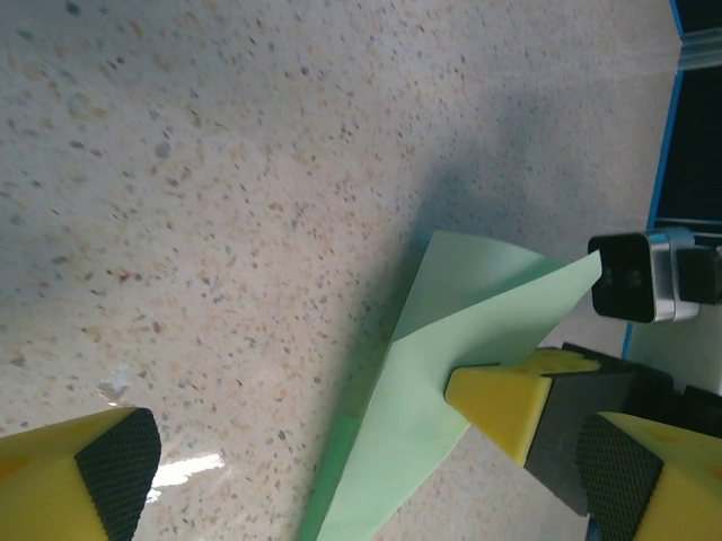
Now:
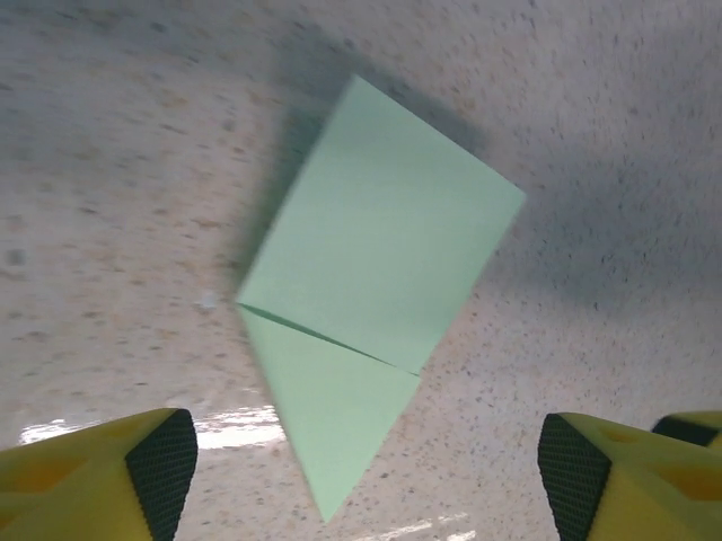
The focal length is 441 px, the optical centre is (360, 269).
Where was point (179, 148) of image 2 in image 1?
[93, 174]
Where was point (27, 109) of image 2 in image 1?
out of view
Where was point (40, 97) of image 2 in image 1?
out of view
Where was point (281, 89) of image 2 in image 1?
[228, 113]
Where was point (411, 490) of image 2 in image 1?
out of view
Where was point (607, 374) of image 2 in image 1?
hidden
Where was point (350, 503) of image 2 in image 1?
out of view
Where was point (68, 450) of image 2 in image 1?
on the gripper
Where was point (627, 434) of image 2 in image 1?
on the gripper
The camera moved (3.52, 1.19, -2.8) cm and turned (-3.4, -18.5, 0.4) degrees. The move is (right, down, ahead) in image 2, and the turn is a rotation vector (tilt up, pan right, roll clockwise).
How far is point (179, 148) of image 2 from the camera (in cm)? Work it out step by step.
In image 1: (93, 174)
Lens distortion: small
Without the rotation = (93, 174) rotated by (3.4, 18.5, -0.4) degrees = (258, 161)
Shift in x = 258 − 179 = 79 px
Pixels from centre = 258 − 360 = -102 px
Depth = (focal length × move right − pixels from centre × move ahead) / shift = (441 × 3.52 − (-102) × (-2.8)) / 79 = (1552.32 − 285.6) / 79 = 1266.72 / 79 = 16.0 cm
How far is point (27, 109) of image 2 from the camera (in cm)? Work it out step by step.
In image 1: out of view, so can't triangulate
Depth by eye ≈ 13.9 cm
